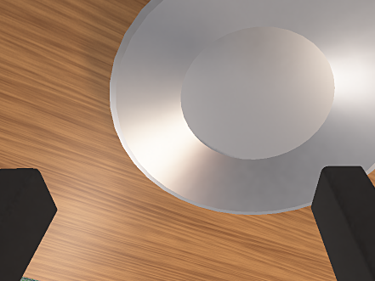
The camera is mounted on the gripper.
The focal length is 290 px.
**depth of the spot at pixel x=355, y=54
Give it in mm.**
131 millimeters

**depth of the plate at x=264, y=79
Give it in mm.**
150 millimeters

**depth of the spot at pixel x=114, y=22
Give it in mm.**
143 millimeters

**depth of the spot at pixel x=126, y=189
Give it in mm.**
219 millimeters

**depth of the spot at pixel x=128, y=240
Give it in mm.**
260 millimeters

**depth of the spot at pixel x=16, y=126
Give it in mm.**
190 millimeters

